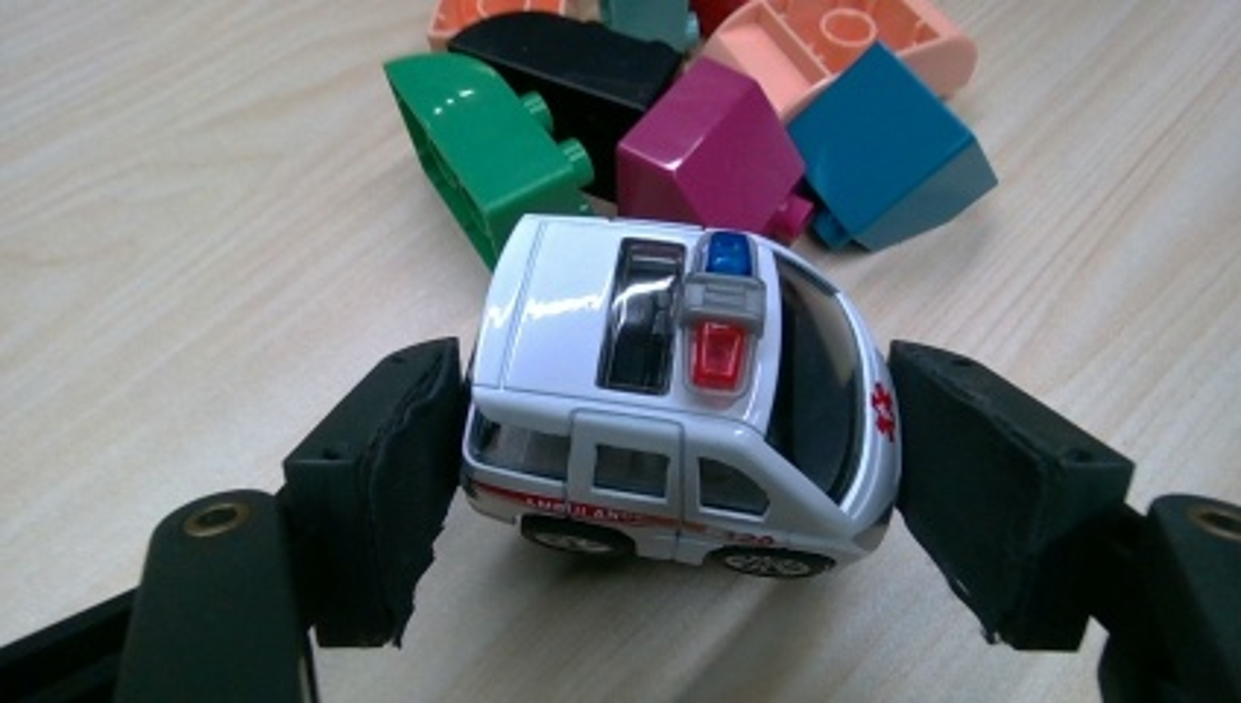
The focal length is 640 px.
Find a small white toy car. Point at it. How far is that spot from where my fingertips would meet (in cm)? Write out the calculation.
Where the fingertips would meet: pixel (674, 394), depth ≈ 11.4 cm
Small white toy car: pixel (683, 434), depth ≈ 7.1 cm
Forward = object depth - fingertip depth = 7.1 - 11.4 = -4.3 cm
Right of the fingertips ≈ -0.3 cm
Down from the fingertips ≈ 0.2 cm
Distance = √(forward² + right² + down²) = √((-4.3)² + (-0.3)² + 0.2²) = 4.3 cm
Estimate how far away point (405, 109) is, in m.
0.133
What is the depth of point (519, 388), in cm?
7.4
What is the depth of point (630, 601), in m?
0.113
